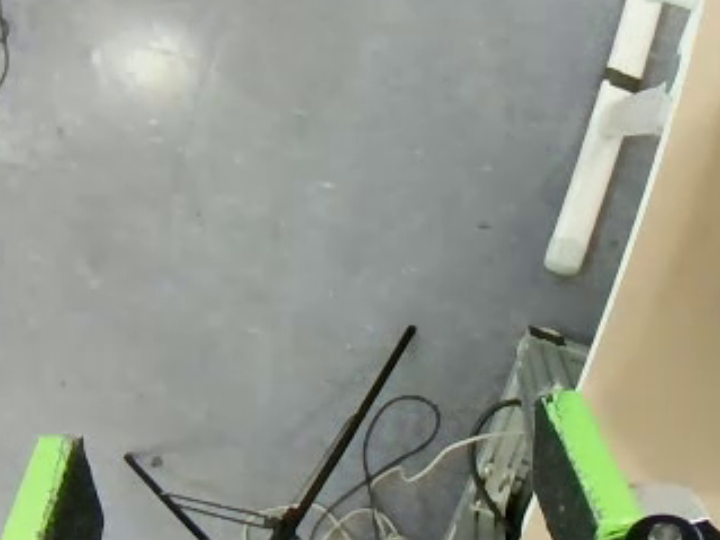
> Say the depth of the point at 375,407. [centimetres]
142.3 centimetres
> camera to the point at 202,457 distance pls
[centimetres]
148.9 centimetres
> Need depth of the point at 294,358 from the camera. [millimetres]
1428 millimetres
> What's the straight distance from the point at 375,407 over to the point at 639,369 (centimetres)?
97.0 centimetres
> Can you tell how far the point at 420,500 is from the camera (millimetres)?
1435 millimetres
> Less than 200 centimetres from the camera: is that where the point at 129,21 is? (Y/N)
Y
